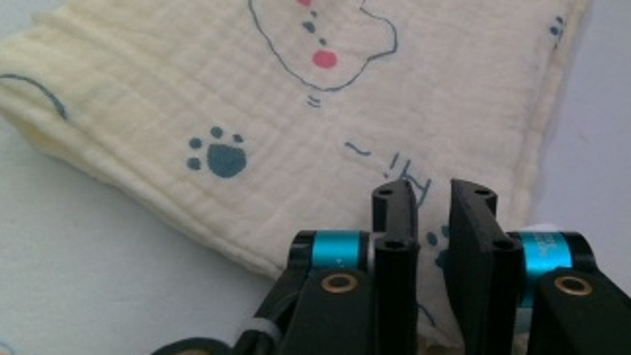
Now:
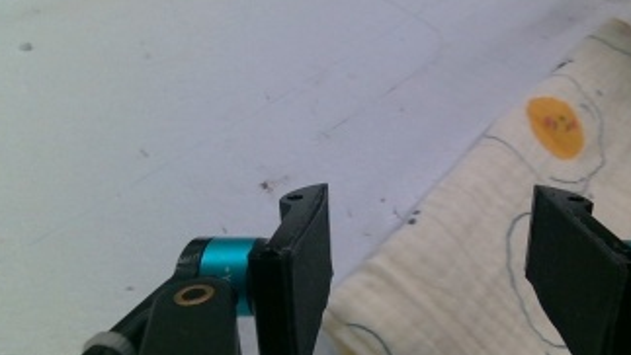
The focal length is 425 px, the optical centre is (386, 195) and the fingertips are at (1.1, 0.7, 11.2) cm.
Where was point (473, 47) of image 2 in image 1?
out of view
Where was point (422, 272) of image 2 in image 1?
[117, 16]
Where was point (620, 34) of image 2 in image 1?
out of view
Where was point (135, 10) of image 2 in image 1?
out of view
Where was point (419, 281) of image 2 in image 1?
[113, 28]
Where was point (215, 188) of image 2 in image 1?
out of view
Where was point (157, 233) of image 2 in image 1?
out of view
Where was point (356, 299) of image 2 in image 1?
[6, 49]
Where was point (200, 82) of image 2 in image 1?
out of view
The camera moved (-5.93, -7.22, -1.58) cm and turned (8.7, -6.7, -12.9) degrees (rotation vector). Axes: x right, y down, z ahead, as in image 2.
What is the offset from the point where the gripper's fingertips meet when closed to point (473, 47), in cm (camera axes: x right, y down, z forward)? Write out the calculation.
In image 1: out of view, so can't triangulate
Depth ≈ 28.9 cm
Right of the camera = (x - centre x) * depth / focal length = (473 - 386) * 28.9 / 425 = 5.9 cm
Down from the camera = (y - centre y) * depth / focal length = (47 - 195) * 28.9 / 425 = -10.1 cm
Offset = (right, down, depth) - fingertips = (5.9, -10.1, 28.9) - (1.1, 0.7, 11.2) = (4.8, -10.8, 17.7) cm
Between the fingers? no
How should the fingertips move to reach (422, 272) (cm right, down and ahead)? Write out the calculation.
In image 1: (117, 16)
Lens distortion: small
Without the rotation = (117, 16) rotated by (-8.7, 6.7, 12.9) degrees = (228, 52)
Parallax in y = 52 - 272 = -220 px
Pixels from centre = 52 - 195 = -143 px
Depth = (focal length * move down - pixels from centre * move ahead) / parallax = (425 * (-7.22) - (-143) * (-1.58)) / (-220) = (-3068.5 - 225.94) / (-220) = -3294.44 / (-220) = 15.0 cm
Right of the camera = (x - centre x) * depth / focal length = (422 - 386) * 15.0 / 425 = 1.3 cm
Down from the camera = (y - centre y) * depth / focal length = (272 - 195) * 15.0 / 425 = 2.7 cm
Offset = (right, down, depth) - fingertips = (1.3, 2.7, 15.0) - (1.1, 0.7, 11.2) = (0.2, 2.0, 3.8) cm
Between the fingers? no
